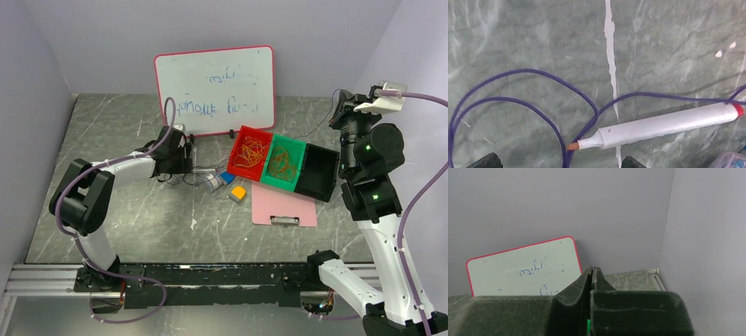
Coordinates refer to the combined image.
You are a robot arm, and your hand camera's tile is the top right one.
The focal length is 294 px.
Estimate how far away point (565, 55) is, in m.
0.162
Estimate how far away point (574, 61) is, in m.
0.164
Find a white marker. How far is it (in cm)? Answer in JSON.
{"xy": [665, 126], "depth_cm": 17.2}
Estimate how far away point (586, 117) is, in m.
0.172
